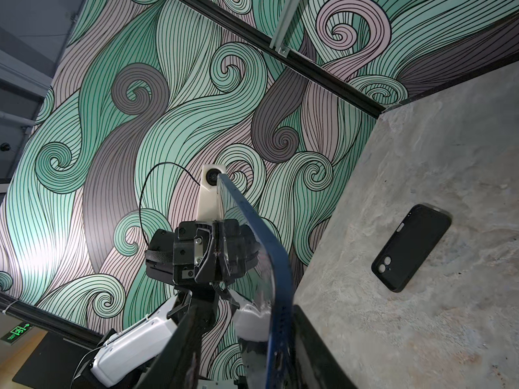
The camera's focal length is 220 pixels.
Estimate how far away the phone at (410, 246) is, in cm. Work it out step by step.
Physical span: about 7.1 cm
Edges: (393, 233), (426, 258)
Span in the image = sqrt((426 - 393)^2 + (258 - 233)^2) = 41 px
Depth = focal length * physical span / span in the image = 220 * 7.1 / 41 = 38.1 cm
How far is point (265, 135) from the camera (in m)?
0.72
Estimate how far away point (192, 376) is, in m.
0.08
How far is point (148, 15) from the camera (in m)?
0.66
